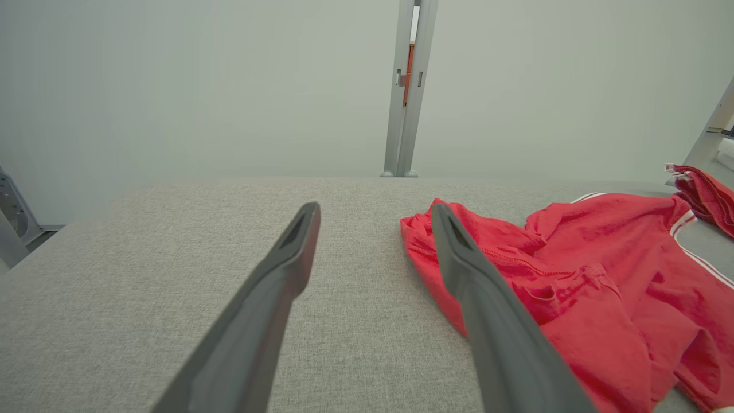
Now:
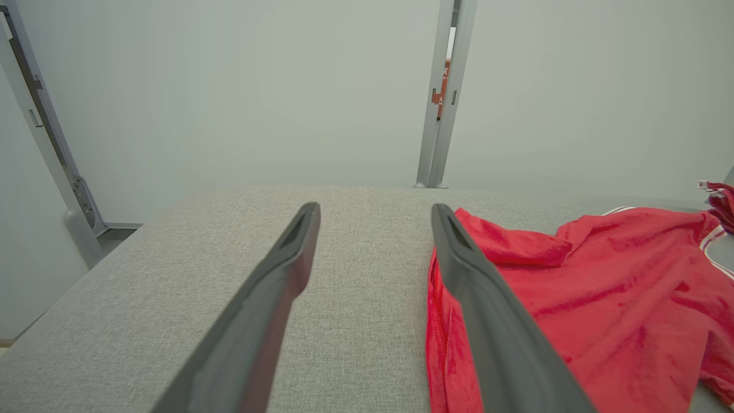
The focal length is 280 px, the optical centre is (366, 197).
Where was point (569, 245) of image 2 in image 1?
[539, 236]
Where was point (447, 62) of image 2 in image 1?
[411, 44]
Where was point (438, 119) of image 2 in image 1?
[404, 104]
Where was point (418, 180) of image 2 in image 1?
[386, 168]
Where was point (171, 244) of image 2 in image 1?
[83, 252]
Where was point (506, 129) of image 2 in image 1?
[474, 114]
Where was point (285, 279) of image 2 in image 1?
on the gripper
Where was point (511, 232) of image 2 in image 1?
[482, 223]
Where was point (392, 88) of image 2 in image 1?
[354, 70]
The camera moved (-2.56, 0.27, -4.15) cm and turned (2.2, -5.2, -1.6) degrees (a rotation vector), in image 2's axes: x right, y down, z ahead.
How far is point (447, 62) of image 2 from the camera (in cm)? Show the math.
Match in image 1: (411, 44)
Lens distortion: small
With the camera's turn undone = (411, 44) rotated by (-2.2, 5.2, 1.6) degrees = (440, 57)
Parallax in x = 440 - 447 = -7 px, too small to triangulate
Estimated depth ≈ 66.9 cm
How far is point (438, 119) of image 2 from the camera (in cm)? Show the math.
Match in image 1: (404, 104)
Lens distortion: small
With the camera's turn undone = (404, 104) rotated by (-2.2, 5.2, 1.6) degrees = (432, 116)
Parallax in x = 432 - 438 = -6 px, too small to triangulate
Estimated depth ≈ 73.5 cm
